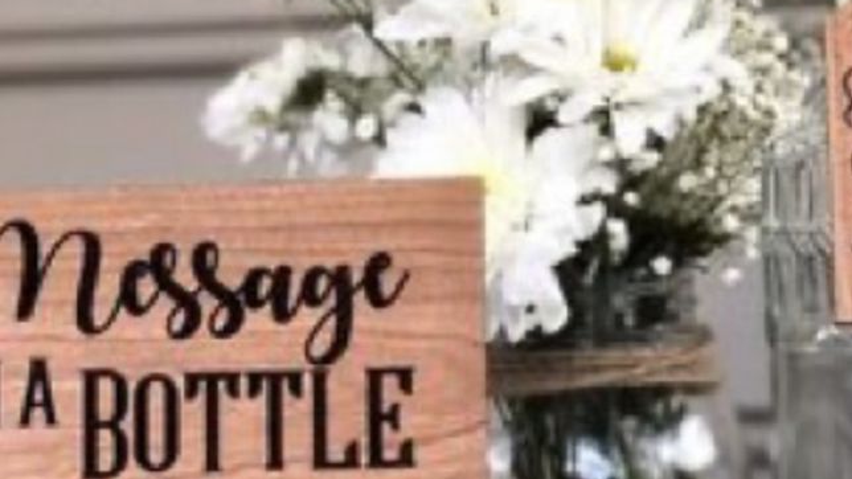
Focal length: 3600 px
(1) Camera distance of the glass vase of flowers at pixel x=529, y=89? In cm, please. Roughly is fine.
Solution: 96 cm
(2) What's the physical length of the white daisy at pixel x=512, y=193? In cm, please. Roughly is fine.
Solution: 7 cm
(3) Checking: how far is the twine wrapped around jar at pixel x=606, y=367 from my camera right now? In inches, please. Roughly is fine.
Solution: 40 in
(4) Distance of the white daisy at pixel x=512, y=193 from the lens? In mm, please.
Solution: 966 mm
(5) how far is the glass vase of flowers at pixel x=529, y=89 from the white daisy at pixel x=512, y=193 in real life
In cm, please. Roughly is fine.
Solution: 3 cm
